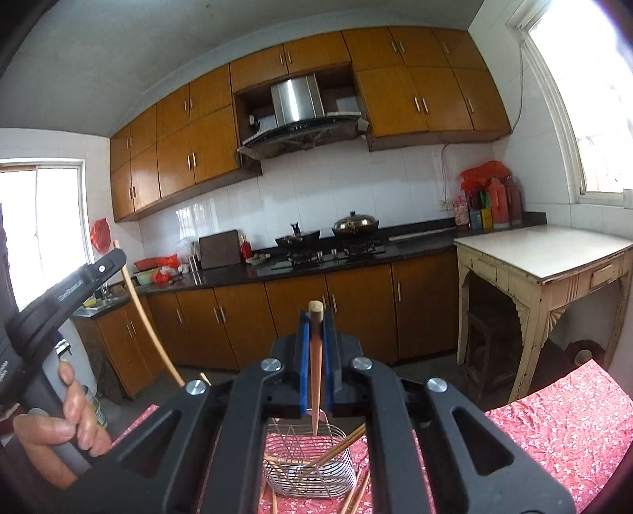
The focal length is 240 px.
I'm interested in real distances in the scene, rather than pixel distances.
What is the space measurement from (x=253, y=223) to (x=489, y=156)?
2.066 metres

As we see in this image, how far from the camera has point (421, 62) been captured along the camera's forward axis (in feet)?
3.748

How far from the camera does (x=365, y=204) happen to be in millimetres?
1752

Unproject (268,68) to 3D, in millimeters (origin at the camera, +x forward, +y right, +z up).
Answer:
(1316, -333, 1343)

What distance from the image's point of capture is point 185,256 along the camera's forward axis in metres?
2.006

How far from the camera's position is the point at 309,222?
1844mm

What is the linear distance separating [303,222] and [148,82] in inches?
79.83

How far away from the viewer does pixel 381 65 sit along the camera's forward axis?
1200 mm

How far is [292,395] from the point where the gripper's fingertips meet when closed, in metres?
0.063

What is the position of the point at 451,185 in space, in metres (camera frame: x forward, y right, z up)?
(1.612, 1.044, 0.558)

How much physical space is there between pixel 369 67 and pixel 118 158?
236.4cm

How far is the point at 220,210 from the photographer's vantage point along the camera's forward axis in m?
1.955

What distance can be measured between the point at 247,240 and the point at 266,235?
0.596ft

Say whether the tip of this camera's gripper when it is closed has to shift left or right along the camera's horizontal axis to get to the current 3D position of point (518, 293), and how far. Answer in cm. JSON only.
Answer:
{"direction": "right", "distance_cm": 64.3}

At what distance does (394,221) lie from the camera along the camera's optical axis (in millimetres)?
1739

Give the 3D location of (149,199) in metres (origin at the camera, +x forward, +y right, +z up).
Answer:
(1.662, -1.399, 0.490)

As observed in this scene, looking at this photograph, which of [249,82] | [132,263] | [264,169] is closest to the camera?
[249,82]

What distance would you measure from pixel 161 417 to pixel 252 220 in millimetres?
1961

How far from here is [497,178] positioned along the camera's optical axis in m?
1.258

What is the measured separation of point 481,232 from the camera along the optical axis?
1266mm

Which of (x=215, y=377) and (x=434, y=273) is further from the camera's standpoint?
(x=215, y=377)

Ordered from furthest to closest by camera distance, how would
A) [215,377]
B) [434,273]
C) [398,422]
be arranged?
[215,377] → [434,273] → [398,422]

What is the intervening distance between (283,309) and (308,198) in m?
0.870

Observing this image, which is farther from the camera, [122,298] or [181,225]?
[181,225]

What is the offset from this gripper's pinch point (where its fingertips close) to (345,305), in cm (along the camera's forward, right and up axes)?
(121.8, 16.6, -22.8)

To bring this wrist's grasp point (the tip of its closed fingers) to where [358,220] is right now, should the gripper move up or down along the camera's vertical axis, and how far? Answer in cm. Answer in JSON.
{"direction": "up", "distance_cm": 26.4}

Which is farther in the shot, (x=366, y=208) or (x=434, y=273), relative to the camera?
(x=366, y=208)
